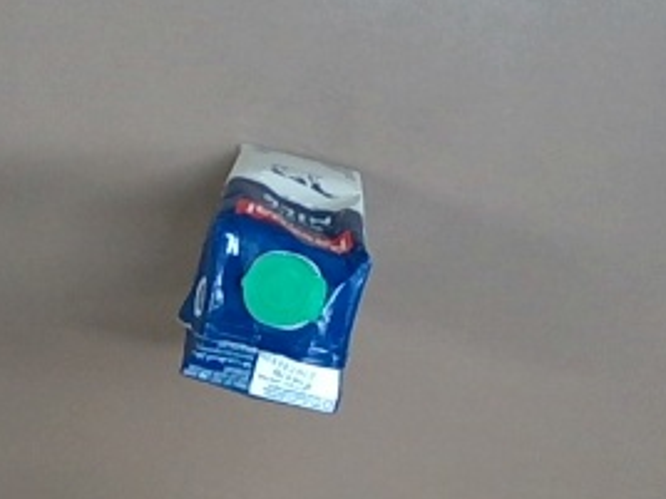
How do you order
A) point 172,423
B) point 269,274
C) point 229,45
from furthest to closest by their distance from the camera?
point 172,423 > point 229,45 > point 269,274

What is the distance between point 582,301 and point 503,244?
6.4 centimetres

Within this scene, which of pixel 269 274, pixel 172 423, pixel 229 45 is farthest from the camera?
pixel 172 423

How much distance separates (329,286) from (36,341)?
0.280 meters

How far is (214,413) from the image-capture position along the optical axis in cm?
62.1

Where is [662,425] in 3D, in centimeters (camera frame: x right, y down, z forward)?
(21.4, 11.5, 63.9)

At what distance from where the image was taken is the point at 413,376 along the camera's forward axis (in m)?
0.623

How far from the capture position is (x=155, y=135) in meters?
0.581

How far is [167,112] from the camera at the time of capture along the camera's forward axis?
0.578 meters

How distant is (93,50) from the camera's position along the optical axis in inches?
22.35

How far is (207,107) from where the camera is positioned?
57.9 cm

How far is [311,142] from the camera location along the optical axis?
0.587 meters

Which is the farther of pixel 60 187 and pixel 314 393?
pixel 60 187

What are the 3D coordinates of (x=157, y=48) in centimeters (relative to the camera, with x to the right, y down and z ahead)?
(-10.5, -12.0, 57.0)

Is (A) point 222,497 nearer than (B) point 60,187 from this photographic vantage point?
No

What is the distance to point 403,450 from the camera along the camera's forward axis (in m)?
0.633

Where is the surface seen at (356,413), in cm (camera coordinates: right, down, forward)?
(1.5, 10.7, 62.6)

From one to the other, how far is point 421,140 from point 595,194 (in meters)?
0.113

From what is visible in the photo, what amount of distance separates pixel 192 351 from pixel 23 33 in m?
0.264

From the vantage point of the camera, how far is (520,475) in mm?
641

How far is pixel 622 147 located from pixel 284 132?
20.6 centimetres

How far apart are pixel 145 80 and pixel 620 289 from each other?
0.322 metres
